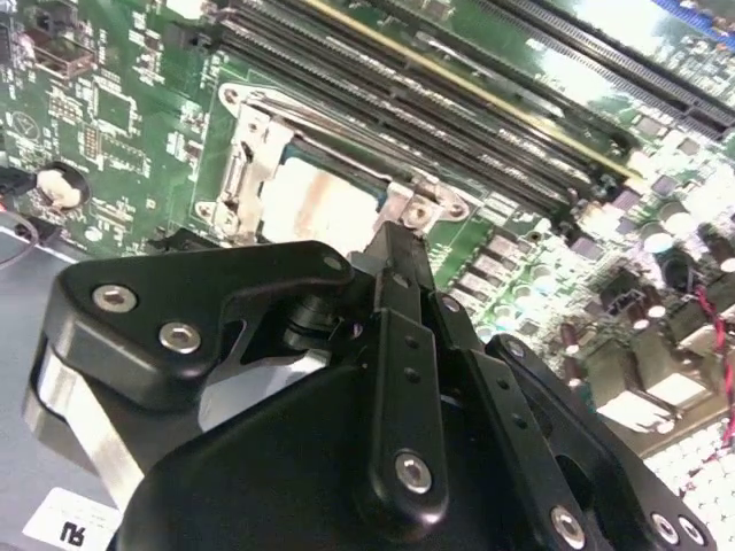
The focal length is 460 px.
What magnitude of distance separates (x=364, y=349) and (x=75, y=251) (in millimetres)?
212

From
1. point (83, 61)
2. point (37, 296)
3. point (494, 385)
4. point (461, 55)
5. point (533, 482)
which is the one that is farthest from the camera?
point (37, 296)

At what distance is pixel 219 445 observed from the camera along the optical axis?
61 mm

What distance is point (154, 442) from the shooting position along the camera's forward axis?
0.066m

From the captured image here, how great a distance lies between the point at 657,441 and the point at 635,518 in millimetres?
132

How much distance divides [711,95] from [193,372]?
0.520 feet

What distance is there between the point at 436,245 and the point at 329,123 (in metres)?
0.066

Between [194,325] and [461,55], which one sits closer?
[194,325]

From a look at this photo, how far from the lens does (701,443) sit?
0.168 m

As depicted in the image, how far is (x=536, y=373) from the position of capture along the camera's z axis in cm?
11.3

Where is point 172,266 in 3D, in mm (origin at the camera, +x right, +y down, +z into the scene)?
(-36, -1, 84)

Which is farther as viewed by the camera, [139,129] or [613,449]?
[139,129]

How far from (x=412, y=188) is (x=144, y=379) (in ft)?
0.413

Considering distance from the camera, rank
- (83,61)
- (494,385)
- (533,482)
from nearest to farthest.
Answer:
(533,482)
(494,385)
(83,61)

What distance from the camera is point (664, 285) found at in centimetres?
17.6

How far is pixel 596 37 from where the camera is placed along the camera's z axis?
0.418ft

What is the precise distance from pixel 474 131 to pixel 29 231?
220mm

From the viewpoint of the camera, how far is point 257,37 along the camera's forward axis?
0.153 m

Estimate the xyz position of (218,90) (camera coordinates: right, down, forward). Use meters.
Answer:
(-0.055, -0.068, 0.169)

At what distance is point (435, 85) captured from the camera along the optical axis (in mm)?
150

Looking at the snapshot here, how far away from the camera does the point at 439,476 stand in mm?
64

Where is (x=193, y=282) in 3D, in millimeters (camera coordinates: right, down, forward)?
(-32, 2, 83)

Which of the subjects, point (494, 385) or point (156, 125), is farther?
point (156, 125)
